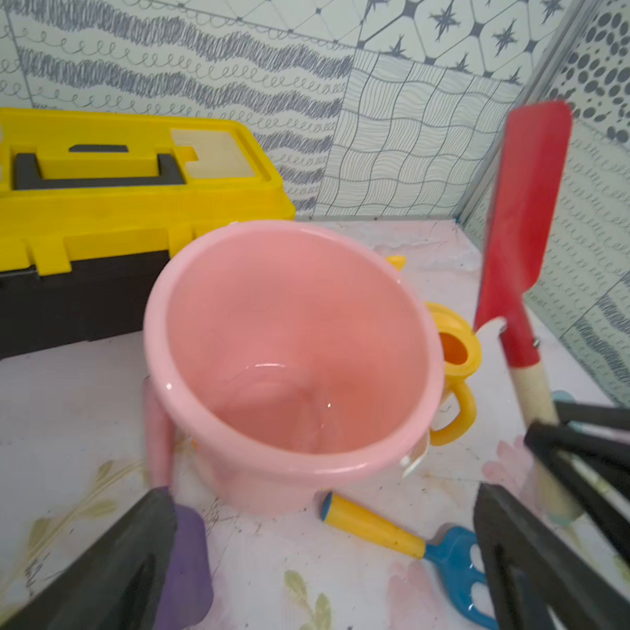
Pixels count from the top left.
Lining the jaws up with the purple scoop at (x=187, y=568) requires a translation of 0.111 metres left and 0.218 metres down.
In the gripper's forward direction, the gap from the tips to the purple scoop at (x=187, y=568) measures 0.104 metres.
